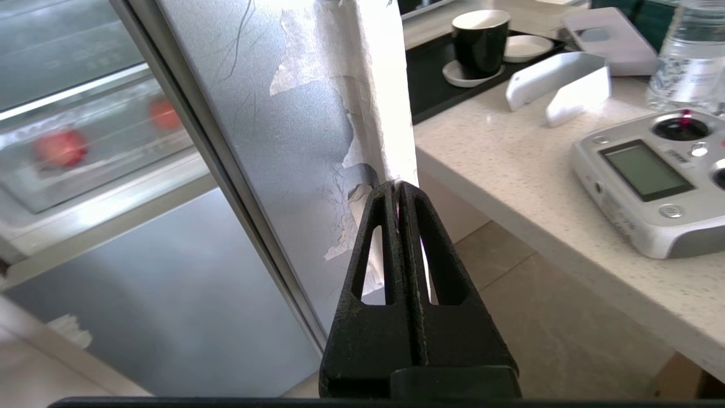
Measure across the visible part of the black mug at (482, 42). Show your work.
Real size ≈ 8.8 cm
Endpoints: (452, 37), (505, 47)
Apparent size = sqrt((505 - 452)^2 + (47 - 37)^2) = 54 px
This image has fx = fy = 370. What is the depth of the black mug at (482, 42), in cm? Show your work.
Distance from the camera = focal length * real size / apparent size = 370 * 8.8 / 54 = 60.3 cm
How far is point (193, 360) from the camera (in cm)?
90.3
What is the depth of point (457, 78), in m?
0.66
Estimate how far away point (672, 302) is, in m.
0.31
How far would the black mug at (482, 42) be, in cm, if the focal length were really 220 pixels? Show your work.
Distance from the camera = focal length * real size / apparent size = 220 * 8.8 / 54 = 35.9 cm
